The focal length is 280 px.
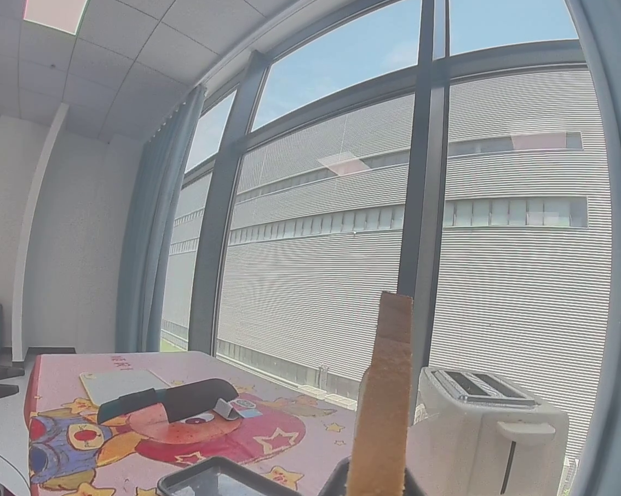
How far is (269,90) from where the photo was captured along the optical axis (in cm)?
206.4

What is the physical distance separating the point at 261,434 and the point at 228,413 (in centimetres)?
8.2

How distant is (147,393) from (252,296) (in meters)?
1.171

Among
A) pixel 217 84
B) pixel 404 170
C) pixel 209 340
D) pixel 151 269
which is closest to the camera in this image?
pixel 404 170

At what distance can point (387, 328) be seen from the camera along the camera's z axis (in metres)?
0.085

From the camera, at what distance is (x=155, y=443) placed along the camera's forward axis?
1.169 feet

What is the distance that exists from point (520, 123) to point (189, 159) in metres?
2.608

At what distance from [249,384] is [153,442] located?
1.299 feet

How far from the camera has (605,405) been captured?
12.21 inches

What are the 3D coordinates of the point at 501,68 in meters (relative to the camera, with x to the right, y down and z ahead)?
(0.629, -0.695, 0.822)

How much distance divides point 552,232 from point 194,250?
2.159 metres

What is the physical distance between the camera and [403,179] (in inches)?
40.86

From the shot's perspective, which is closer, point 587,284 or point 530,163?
point 587,284

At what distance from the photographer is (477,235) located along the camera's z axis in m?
0.784

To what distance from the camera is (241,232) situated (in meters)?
1.811

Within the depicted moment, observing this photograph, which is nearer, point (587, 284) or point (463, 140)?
point (587, 284)

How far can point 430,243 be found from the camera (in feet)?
2.852

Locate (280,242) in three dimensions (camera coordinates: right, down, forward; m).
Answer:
(-0.152, -0.029, 1.486)

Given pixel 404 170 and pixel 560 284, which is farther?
pixel 404 170

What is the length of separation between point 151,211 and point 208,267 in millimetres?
976

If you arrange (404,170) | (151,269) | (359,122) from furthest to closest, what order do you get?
(151,269)
(359,122)
(404,170)

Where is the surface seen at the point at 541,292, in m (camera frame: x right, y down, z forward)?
(0.620, 0.094, 0.605)

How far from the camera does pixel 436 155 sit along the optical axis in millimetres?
926
